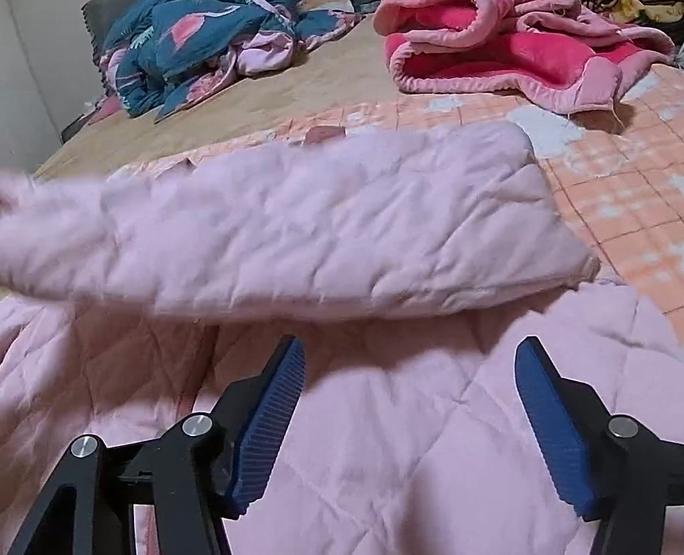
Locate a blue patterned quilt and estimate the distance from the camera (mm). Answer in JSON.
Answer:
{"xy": [198, 29], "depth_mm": 970}

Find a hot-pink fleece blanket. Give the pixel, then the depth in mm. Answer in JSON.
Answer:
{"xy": [501, 49], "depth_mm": 514}

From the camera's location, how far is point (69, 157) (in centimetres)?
117.4

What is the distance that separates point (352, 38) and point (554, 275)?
3.710 ft

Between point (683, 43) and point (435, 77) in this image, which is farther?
point (683, 43)

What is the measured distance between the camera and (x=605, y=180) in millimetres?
294

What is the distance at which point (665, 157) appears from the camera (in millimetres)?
288

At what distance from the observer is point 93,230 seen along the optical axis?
202mm

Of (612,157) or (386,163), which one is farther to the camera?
(612,157)

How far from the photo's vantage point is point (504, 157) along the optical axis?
0.208m

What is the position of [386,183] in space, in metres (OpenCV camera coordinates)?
(0.022, -0.048, 0.207)

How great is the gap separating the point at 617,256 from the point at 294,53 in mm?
995

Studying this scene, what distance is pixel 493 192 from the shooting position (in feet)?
0.639

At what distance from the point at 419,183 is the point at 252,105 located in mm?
688

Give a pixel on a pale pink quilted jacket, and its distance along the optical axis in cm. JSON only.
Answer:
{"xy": [387, 473], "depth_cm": 16.2}

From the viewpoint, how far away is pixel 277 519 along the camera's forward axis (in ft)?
0.519

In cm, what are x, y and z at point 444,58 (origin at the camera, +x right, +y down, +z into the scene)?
(15.1, -34.0, 56.3)

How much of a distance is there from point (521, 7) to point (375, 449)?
2.182 ft

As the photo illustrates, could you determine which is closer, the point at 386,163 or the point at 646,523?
the point at 646,523

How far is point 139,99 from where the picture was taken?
1252 millimetres
